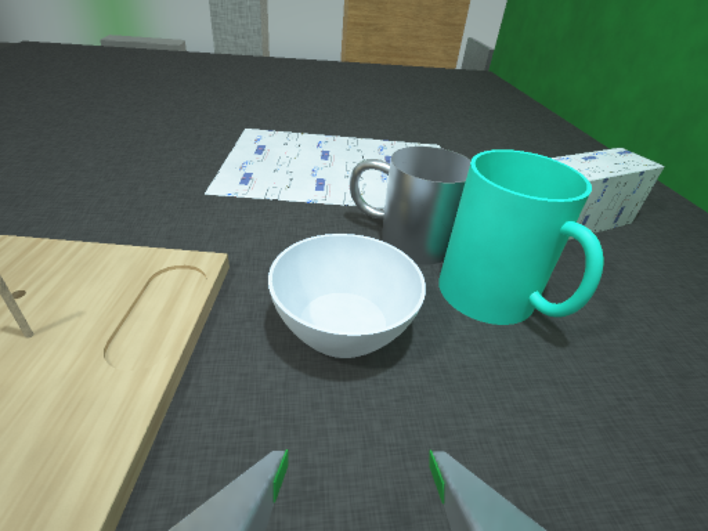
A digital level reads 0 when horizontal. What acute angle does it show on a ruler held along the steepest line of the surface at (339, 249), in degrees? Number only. 73
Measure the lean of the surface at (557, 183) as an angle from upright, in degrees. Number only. 0
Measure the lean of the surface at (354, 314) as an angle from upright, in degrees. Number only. 90
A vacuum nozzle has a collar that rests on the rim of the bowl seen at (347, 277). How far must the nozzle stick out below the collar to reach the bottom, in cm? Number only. 4
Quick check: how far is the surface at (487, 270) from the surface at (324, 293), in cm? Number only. 13
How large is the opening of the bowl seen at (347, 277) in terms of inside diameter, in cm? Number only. 10
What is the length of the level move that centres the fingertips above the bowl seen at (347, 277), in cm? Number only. 15
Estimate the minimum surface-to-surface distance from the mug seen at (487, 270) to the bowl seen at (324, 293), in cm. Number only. 4
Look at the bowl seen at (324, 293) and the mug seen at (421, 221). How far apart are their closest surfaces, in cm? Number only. 5
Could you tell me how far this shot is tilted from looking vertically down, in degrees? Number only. 53
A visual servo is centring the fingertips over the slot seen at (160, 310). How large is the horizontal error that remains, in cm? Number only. 19
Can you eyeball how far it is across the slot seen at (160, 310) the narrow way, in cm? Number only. 4
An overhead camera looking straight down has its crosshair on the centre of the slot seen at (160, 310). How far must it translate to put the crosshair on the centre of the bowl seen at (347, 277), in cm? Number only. 13
